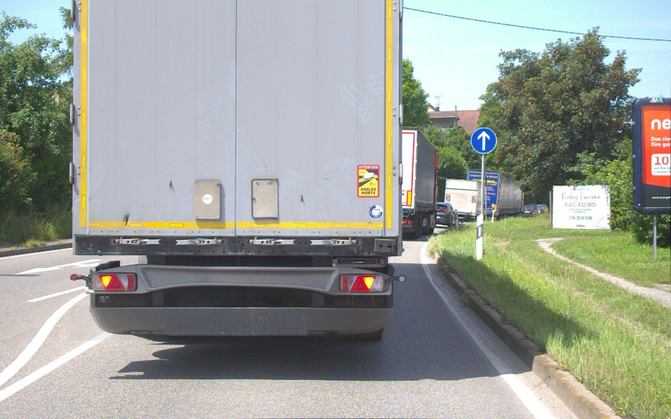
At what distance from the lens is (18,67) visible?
33.8m

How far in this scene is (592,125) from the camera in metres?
52.2

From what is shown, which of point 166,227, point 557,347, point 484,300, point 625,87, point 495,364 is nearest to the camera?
point 166,227

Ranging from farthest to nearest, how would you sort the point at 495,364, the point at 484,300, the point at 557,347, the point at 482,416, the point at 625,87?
the point at 625,87 > the point at 484,300 > the point at 495,364 > the point at 557,347 > the point at 482,416

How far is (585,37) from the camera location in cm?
5226

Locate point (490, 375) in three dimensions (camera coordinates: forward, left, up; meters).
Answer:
(9.86, -1.29, -1.39)

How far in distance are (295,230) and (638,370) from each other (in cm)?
276

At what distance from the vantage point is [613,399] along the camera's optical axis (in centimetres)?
793

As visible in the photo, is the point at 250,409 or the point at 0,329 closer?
the point at 250,409

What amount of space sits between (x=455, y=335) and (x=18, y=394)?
5.35 metres

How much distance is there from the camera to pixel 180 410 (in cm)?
830

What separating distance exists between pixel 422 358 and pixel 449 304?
5.38 meters

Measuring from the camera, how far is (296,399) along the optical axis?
343 inches

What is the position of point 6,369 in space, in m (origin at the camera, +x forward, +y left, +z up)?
(9.92, 2.71, -1.35)

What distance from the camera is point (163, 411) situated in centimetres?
837

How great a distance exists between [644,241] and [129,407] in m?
32.0

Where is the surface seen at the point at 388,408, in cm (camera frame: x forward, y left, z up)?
(858, -40, -145)

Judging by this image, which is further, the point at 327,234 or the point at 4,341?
the point at 4,341

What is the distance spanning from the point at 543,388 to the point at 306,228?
7.18 ft

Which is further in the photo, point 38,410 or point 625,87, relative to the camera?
point 625,87

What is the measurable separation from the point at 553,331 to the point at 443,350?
1203 mm

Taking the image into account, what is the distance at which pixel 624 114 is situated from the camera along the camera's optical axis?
5162 centimetres

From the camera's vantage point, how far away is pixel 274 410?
27.3ft
